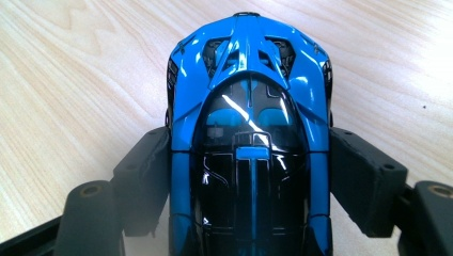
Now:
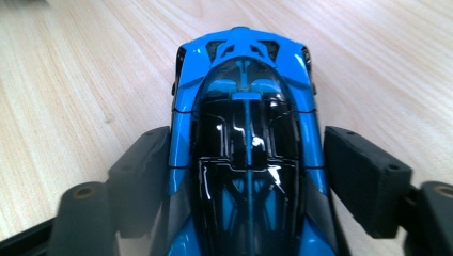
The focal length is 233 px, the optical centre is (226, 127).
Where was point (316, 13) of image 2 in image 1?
[171, 11]
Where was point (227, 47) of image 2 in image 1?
moved
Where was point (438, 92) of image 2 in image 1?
hidden
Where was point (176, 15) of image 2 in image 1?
[48, 30]
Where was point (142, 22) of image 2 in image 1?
[15, 40]
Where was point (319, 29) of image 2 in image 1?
[172, 26]
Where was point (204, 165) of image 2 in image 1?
moved
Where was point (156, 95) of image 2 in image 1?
[25, 105]
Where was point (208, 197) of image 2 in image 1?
moved
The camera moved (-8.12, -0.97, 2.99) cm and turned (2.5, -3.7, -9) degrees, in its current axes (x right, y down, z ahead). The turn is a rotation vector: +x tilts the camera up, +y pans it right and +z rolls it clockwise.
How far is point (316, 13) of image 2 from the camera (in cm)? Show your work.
In image 1: (171, 11)
Lens distortion: small
Corrected for the turn = (171, 11) rotated by (-2.5, 3.7, 9) degrees = (205, 19)
Disparity in x = 205 - 316 = -111 px
Pixels from centre = 205 - 226 = -21 px
Depth = (focal length · move right - pixels from centre · move ahead) / disparity = (233 · (-8.12) - (-21) · 2.99) / (-111) = (-1891.96 - (-62.79)) / (-111) = -1829.17 / (-111) = 16.5 cm
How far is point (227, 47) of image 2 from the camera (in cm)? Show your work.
In image 1: it moved, so can't triangulate
Estimated depth ≈ 12.1 cm
